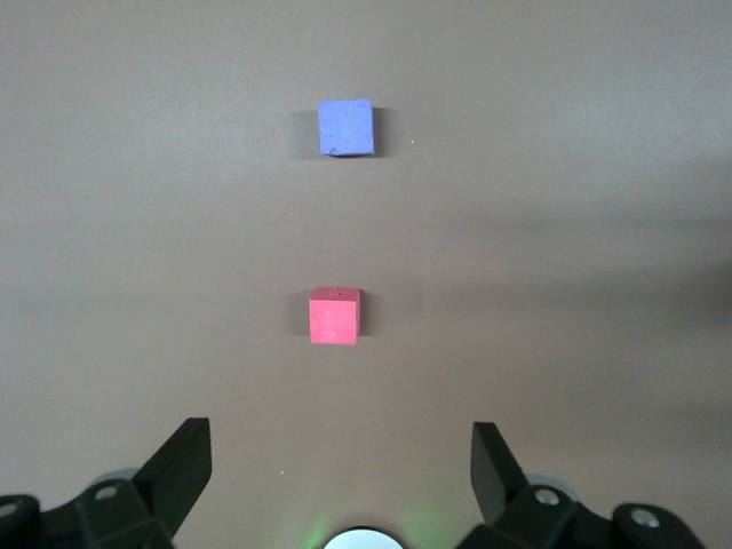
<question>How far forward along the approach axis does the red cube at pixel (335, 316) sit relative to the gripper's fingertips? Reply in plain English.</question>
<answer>Depth-wise, along the approach, the red cube at pixel (335, 316) lies in front of the fingers by 404 mm.</answer>
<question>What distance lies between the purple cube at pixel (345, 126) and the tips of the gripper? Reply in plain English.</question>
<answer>Distance from the fingertips to the purple cube at pixel (345, 126): 421 mm.</answer>
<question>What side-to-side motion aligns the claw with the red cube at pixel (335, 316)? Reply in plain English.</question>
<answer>Lining my fingers up with the red cube at pixel (335, 316) takes a sideways move of 34 mm to the left.</answer>
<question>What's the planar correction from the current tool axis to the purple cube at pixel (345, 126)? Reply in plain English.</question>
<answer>In the gripper's own frame, pointing the fingers straight at the purple cube at pixel (345, 126) calls for a shift of 18 mm to the left and 208 mm up.</answer>
